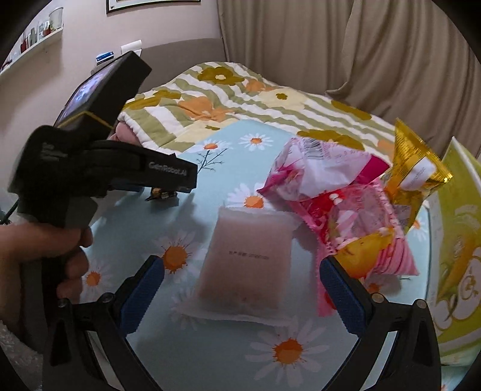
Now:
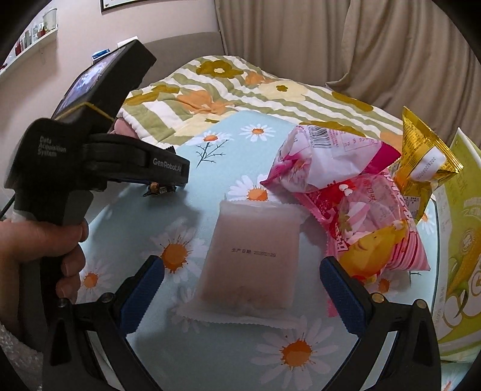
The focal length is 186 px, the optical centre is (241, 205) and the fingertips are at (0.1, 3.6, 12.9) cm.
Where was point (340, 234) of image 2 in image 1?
[329, 240]
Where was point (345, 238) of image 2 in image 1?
[335, 244]
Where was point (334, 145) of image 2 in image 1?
[326, 157]
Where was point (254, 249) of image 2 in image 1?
[250, 252]
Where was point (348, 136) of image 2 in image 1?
[339, 148]
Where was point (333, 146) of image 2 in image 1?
[326, 158]
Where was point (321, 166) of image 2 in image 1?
[313, 177]
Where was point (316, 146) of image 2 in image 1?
[309, 158]
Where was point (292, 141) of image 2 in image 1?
[286, 153]
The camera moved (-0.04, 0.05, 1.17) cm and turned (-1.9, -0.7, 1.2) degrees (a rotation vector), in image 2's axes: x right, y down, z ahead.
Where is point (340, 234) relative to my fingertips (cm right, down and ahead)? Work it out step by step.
Same point in image 1: (329, 240)
Lens distortion: too large to triangulate
Estimated depth ≈ 11.8 cm
Right of the camera ≈ 7.1 cm
Down from the camera ≈ 2.1 cm
Offset = (right, down, depth) - fingertips = (7.1, 2.1, 11.8) - (0.1, 3.6, 12.9) = (7.0, -1.5, -1.1) cm
Between the fingers? no
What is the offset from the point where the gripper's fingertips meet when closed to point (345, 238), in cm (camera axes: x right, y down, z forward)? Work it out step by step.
Same point in image 1: (335, 244)
Lens distortion: too large to triangulate
Estimated depth ≈ 11.4 cm
Right of the camera ≈ 7.3 cm
Down from the camera ≈ 2.3 cm
Offset = (right, down, depth) - fingertips = (7.3, 2.3, 11.4) - (0.1, 3.6, 12.9) = (7.2, -1.3, -1.5) cm
Between the fingers? no
